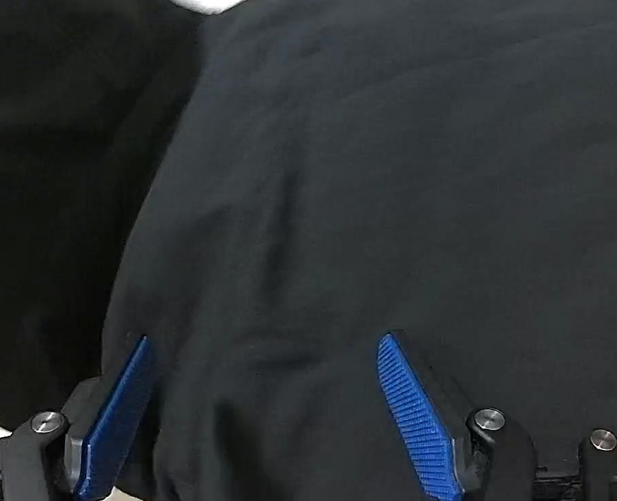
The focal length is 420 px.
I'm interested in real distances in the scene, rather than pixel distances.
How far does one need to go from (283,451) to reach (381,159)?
0.109 m

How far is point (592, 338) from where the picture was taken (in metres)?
0.091

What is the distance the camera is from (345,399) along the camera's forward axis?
124 millimetres

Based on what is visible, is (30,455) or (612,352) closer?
(30,455)

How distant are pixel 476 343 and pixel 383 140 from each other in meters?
0.085

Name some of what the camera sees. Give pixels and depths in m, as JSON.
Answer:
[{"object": "large black fabric garment", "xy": [471, 160], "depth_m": 0.135}]

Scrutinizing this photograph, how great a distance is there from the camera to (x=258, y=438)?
13.0 centimetres

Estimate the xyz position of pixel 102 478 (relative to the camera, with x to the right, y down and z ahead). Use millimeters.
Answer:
(-39, 46, 67)

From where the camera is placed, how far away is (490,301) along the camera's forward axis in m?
0.113

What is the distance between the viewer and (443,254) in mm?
128

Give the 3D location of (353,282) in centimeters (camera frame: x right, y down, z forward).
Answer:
(1.5, 1.1, 14.1)

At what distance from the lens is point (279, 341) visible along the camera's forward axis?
0.472 feet

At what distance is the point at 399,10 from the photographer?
0.185m

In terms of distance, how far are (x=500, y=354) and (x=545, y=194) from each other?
0.051 meters

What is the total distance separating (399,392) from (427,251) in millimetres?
49

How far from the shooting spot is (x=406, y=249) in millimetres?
136

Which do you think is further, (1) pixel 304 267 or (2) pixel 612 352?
(1) pixel 304 267

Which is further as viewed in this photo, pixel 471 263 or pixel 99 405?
pixel 471 263
